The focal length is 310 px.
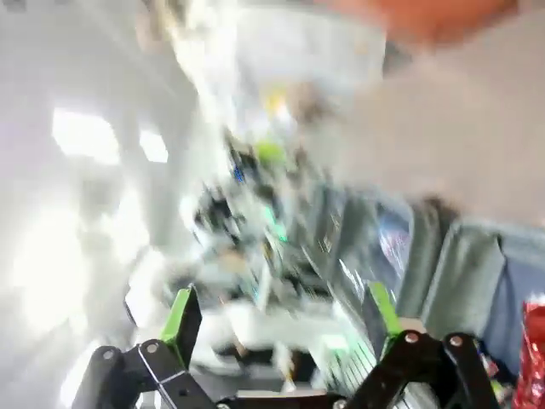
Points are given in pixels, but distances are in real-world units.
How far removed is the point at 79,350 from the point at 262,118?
10.075 feet

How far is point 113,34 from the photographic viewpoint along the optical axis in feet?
7.440

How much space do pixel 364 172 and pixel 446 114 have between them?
0.357 metres

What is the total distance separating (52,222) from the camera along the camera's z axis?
2.084 metres

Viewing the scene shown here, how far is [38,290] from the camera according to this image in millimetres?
1938

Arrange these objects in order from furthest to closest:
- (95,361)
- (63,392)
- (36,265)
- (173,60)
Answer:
(173,60) → (63,392) → (36,265) → (95,361)

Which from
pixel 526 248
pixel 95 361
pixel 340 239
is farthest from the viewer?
pixel 340 239

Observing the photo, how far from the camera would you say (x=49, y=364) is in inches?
79.39

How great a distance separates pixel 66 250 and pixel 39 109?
127.1 cm

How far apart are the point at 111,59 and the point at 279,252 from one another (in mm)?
2369

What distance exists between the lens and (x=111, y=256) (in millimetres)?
3265

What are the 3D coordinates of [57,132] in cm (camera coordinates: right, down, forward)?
(-169.6, -61.3, 195.4)

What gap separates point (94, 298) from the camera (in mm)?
2922

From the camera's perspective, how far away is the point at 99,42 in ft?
6.909

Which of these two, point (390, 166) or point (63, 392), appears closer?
point (390, 166)

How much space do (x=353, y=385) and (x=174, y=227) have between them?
204.38 inches

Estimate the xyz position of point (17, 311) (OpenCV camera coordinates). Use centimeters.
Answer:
(-193.0, 76.2, 165.3)

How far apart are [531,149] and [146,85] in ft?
12.400

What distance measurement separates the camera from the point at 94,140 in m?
2.513

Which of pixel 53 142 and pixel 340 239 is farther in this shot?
pixel 53 142

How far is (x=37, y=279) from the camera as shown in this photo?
6.306 feet

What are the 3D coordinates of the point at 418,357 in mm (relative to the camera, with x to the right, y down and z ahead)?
(48, 49, 86)

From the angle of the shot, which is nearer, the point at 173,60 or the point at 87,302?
the point at 87,302
